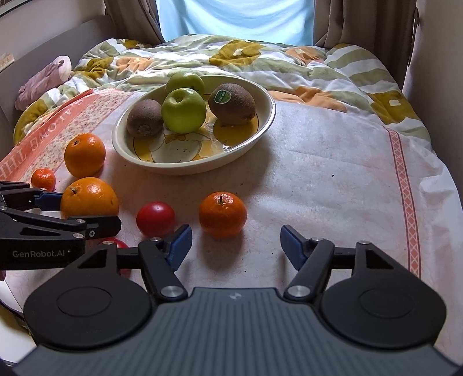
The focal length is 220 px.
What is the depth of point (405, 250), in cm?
14.3
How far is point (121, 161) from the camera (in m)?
0.243
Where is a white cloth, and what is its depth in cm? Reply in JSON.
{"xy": [333, 173], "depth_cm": 20.9}
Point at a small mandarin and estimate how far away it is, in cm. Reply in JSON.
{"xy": [222, 213], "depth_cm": 15.6}
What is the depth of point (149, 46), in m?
1.304
